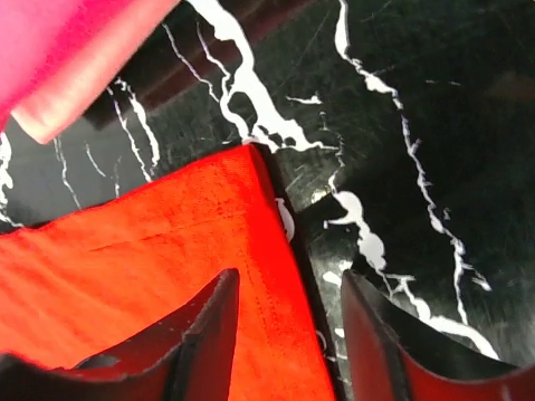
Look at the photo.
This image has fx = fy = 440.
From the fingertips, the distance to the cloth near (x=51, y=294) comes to 16.7 centimetres.
